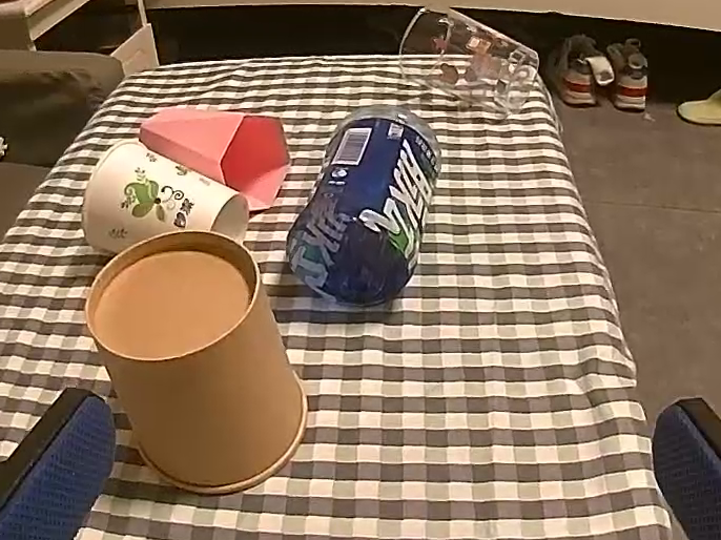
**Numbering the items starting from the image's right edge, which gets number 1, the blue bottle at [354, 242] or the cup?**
The blue bottle

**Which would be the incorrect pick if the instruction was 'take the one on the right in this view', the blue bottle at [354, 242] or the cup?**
The cup

